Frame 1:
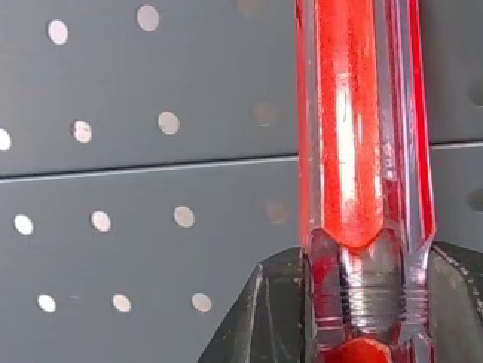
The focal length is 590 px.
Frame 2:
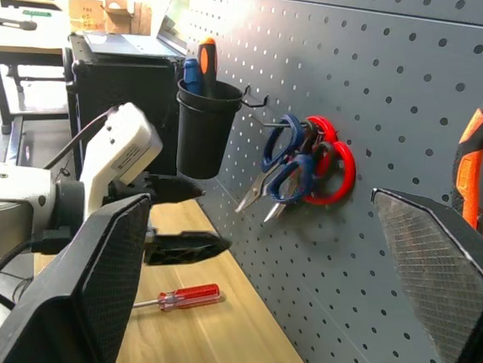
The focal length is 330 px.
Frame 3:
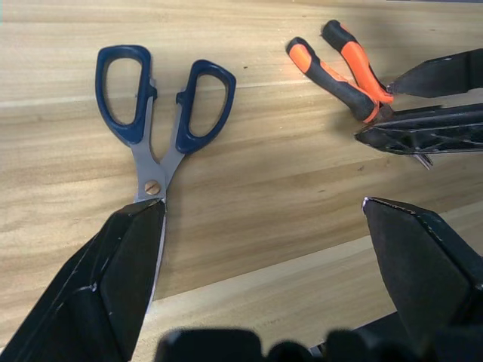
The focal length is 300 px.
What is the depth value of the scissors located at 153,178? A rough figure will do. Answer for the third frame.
Roughly 0.19m.
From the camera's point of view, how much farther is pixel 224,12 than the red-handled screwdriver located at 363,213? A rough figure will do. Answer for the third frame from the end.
Roughly 0.04m.
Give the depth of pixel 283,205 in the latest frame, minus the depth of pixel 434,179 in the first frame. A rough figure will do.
0.08m.
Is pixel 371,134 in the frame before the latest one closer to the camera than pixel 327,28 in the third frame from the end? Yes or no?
No.
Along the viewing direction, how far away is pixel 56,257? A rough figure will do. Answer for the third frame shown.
Roughly 0.16m.
